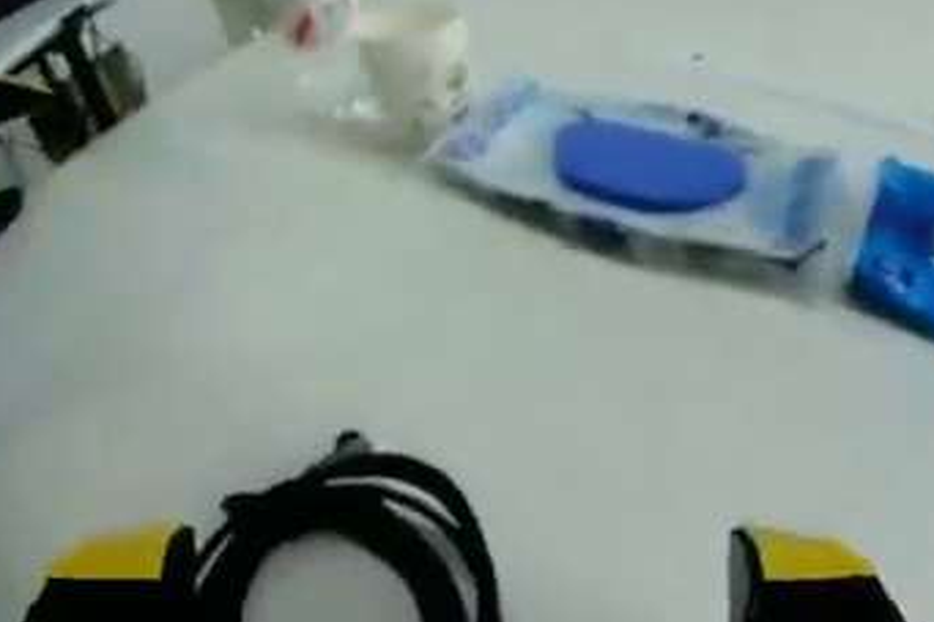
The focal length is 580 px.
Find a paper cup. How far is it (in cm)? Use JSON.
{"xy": [420, 45], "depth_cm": 30.3}
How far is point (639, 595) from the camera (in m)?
0.15
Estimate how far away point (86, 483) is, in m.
0.21
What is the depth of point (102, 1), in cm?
50.8
